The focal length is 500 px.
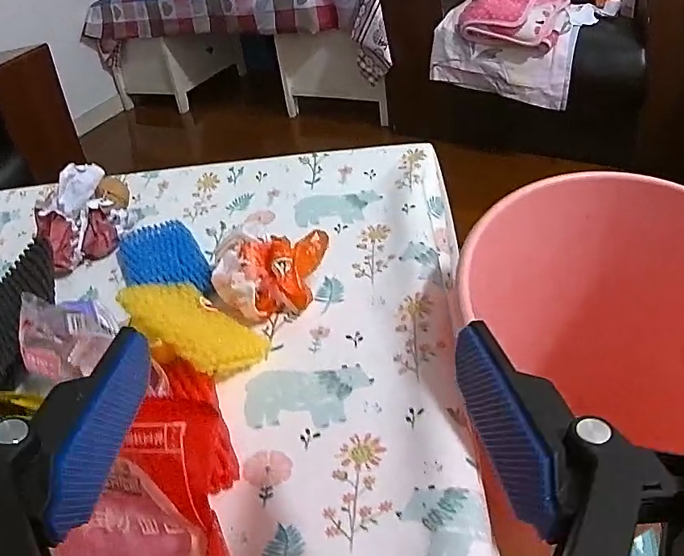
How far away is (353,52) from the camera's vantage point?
4.623 feet

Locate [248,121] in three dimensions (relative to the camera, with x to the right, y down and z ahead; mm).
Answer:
(-341, -567, 1728)

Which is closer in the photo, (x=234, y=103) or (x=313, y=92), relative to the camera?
(x=313, y=92)

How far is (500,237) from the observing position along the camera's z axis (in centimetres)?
29.1

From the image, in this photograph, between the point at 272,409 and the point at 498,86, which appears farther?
the point at 498,86

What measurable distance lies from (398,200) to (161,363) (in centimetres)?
20.7

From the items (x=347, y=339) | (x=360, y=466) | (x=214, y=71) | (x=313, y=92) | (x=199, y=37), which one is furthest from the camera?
(x=214, y=71)

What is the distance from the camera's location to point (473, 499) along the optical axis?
7.67 inches

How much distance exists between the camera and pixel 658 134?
3.480 ft

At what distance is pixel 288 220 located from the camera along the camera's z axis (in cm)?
37.6

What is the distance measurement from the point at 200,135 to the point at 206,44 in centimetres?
48.9

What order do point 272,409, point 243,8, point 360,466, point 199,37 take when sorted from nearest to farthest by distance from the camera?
point 360,466, point 272,409, point 243,8, point 199,37

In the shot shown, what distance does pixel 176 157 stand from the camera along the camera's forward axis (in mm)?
1599

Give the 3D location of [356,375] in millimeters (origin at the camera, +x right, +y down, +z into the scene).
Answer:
(8, 53, 264)

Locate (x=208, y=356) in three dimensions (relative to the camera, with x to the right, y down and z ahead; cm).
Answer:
(-6.7, 4.2, 24.6)

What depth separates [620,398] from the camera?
1.236 ft

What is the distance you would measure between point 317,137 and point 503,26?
719 mm

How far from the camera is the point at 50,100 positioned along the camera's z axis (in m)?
0.991

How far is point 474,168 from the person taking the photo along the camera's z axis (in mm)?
1302

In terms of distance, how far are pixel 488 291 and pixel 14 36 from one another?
6.466 feet

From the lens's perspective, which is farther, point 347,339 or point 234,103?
point 234,103

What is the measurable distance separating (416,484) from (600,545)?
0.162 metres

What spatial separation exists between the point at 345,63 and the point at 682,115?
1.024 metres
